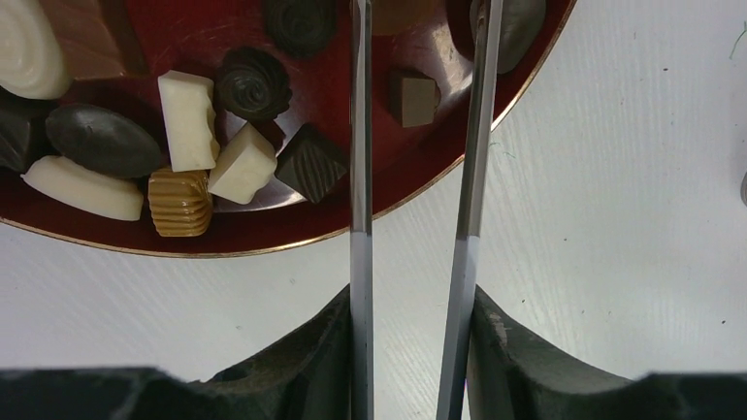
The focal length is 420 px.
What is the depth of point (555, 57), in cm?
19.5
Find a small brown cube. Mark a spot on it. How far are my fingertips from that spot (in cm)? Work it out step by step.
Where the fingertips would meet: at (412, 287), depth: about 14.9 cm
Small brown cube: at (417, 97), depth: about 16.7 cm
Forward = object depth - fingertip depth = 16.7 - 14.9 = 1.8 cm
Right of the fingertips: about 0.2 cm
Down from the fingertips: about -7.3 cm
Straight-line distance = sqrt(forward^2 + right^2 + down^2) = sqrt(1.8^2 + 0.2^2 + (-7.3)^2) = 7.5 cm
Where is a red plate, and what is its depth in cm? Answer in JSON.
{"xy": [243, 243], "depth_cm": 18.5}
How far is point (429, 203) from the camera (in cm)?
21.9
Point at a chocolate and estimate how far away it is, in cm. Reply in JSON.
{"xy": [189, 118], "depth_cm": 15.7}
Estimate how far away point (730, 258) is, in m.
0.280
